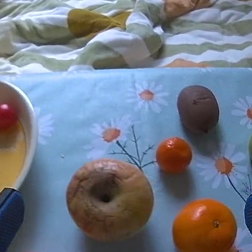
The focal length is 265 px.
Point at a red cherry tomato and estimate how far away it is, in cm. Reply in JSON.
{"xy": [2, 116], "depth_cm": 27.1}
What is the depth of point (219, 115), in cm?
33.1
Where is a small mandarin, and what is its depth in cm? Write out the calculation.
Pixel: (173, 155)
Edges: (172, 137), (175, 174)
Size in the image = √((175 - 172)² + (174 - 137)²) = 37 px
Actual size ≈ 3.8 cm
Depth = focal length · actual size / size in the image = 265 · 3.8 / 37 = 27.2 cm
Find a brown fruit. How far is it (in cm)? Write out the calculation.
Pixel: (197, 108)
Edges: (178, 113), (218, 105)
Size in the image = √((218 - 178)² + (113 - 105)²) = 41 px
Actual size ≈ 4.8 cm
Depth = focal length · actual size / size in the image = 265 · 4.8 / 41 = 31.0 cm
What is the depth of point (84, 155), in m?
0.282
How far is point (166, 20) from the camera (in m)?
0.804
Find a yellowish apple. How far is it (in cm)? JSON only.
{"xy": [110, 199], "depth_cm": 20.0}
